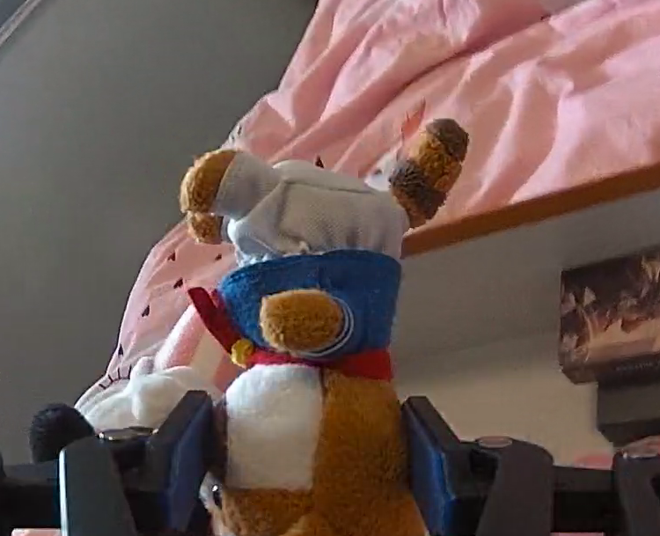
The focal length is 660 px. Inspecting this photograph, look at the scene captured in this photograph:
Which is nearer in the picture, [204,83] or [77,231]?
[77,231]

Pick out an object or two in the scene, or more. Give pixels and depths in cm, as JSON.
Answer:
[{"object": "upside-down bear doll", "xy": [311, 364], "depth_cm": 12.3}]

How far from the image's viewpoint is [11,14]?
1423mm

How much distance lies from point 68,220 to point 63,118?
0.249 meters

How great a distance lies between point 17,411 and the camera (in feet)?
4.255

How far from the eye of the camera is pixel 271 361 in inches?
5.00

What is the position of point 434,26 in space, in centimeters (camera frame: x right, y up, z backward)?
(10.3, 23.6, -61.3)

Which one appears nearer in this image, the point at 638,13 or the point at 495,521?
the point at 495,521

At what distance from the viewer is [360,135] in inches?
24.91

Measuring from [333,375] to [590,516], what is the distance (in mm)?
54

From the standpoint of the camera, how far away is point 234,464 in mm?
119

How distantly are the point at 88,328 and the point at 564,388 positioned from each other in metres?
1.288

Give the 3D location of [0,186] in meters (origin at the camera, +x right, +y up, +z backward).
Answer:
(-0.731, 0.180, -1.331)

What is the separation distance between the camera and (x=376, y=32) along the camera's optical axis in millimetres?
654

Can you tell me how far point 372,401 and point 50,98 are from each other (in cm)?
153.5

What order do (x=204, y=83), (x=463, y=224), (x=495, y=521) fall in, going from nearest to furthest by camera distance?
(x=495, y=521)
(x=463, y=224)
(x=204, y=83)

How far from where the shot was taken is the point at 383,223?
133mm

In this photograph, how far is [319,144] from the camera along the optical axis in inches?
25.74
